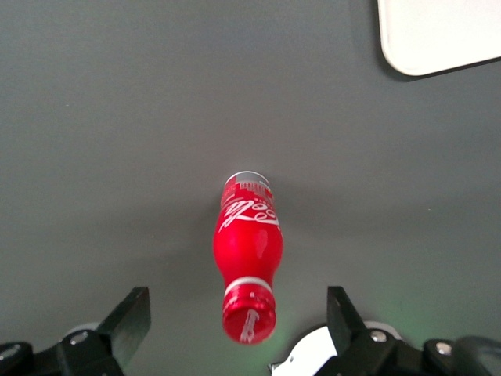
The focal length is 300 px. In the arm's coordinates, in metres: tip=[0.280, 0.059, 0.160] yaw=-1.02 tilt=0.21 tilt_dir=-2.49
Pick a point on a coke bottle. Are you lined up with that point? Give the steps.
Coke bottle: at (247, 236)
Where the gripper would land: (235, 292)
Error right in the picture ≈ 0.007 m
Error up in the picture ≈ 0.011 m
Picture right, in the arm's axes = (cos(yaw), sin(yaw)) = (cos(-1.02), sin(-1.02)) = (0.523, -0.852)
Picture up, in the arm's axes = (-sin(yaw), cos(yaw)) = (0.852, 0.523)
Move = error right · picture right + error up · picture up = 0.007 · (0.523, -0.852) + 0.011 · (0.852, 0.523) = (0.013, 0.000) m
Goal = tip + move = (0.280, 0.059) + (0.013, 0.000) = (0.293, 0.059) m
Length of the move = √(0.013² + 0.000²) = 0.013 m
Lined up (within 0.02 m)? 0.013 < 0.02, so yes
